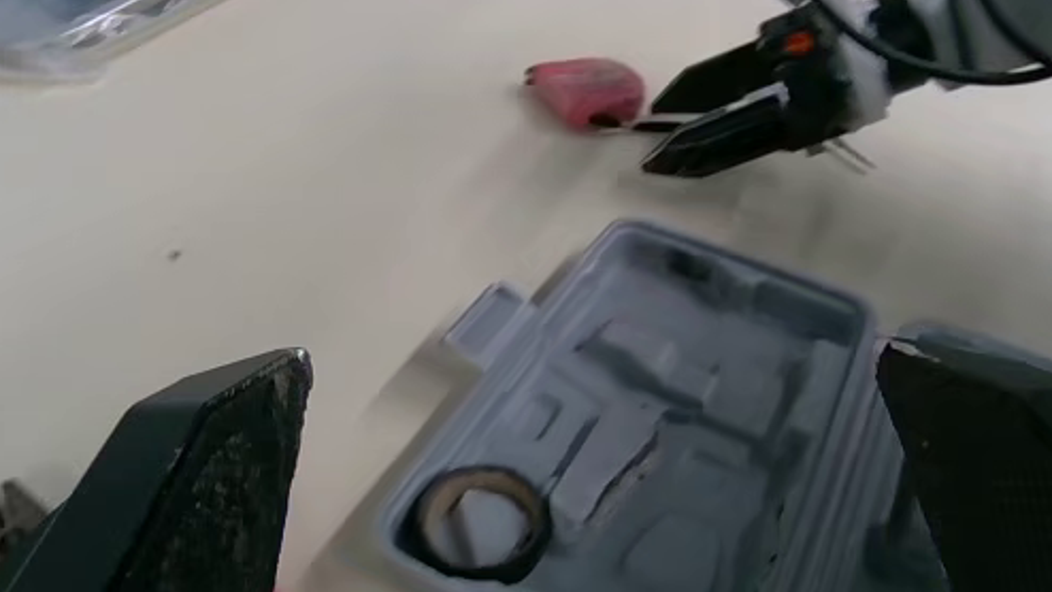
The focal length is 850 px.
The black tape roll: how wide (inches)? Leave out the unit.
1.8
What's the camera's distance to the black tape roll (inches)? Leave out the unit.
10.5
What distance is the tool case from the camera at (inches)? Leave out the unit.
12.1
Any idea how far the tool case near (682,397) is from the black tape roll near (437,501) (inches)? Leave out the unit.
3.8
